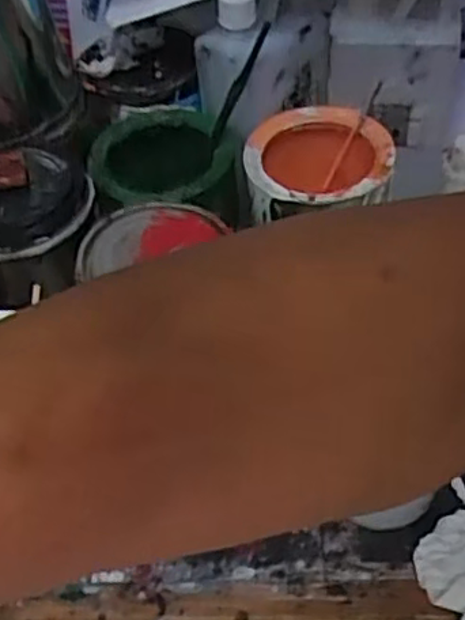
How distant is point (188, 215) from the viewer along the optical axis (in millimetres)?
563

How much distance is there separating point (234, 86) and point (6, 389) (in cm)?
51.9

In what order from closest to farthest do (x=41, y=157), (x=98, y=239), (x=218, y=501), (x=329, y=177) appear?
1. (x=218, y=501)
2. (x=98, y=239)
3. (x=41, y=157)
4. (x=329, y=177)

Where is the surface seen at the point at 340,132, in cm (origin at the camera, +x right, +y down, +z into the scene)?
(8.6, -14.0, 64.0)

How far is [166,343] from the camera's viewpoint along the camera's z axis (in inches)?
6.31

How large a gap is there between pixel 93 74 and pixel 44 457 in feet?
1.936

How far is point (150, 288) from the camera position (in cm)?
17.3

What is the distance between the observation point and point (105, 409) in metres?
0.146

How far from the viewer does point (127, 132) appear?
0.679m

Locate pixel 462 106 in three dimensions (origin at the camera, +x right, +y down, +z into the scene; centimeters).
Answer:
(22.2, -19.3, 77.3)

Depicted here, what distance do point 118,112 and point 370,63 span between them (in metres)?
0.213

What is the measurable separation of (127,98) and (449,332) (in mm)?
545

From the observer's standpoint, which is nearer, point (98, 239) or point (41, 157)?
point (98, 239)

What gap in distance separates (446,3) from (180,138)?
230mm

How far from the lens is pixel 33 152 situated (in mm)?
609

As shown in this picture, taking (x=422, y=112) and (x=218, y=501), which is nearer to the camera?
(x=218, y=501)

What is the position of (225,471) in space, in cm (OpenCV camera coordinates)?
(-0.2, 3.5, 16.4)

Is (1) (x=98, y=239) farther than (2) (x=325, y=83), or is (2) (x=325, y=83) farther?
(2) (x=325, y=83)

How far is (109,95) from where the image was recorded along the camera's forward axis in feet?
2.241

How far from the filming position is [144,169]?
2.414ft

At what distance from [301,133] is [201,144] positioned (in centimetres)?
8.9

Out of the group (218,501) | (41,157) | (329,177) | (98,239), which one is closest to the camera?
(218,501)

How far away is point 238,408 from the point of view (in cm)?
15.9
